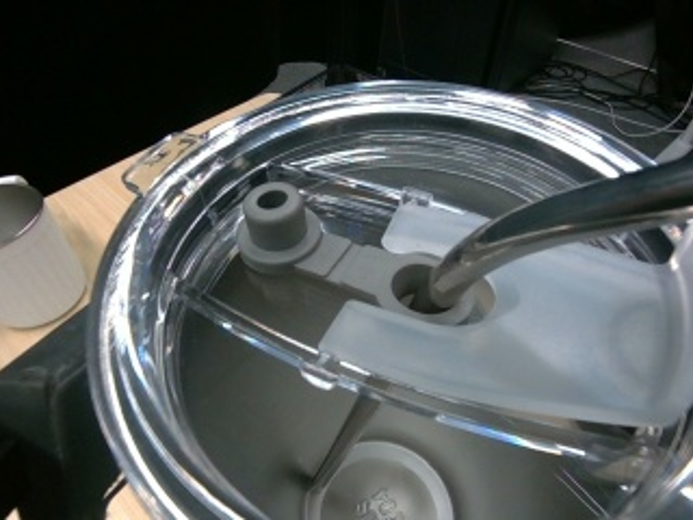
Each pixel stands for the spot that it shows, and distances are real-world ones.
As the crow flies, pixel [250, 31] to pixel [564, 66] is 1.47 m.
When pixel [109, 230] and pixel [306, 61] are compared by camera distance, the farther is pixel [306, 61].
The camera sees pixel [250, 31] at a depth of 1.48 m.
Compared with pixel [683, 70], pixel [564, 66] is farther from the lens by 0.39 m.
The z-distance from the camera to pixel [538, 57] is 1.95 m.
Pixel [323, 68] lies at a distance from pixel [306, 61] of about 0.08 m.
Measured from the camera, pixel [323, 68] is 1.84 m away.
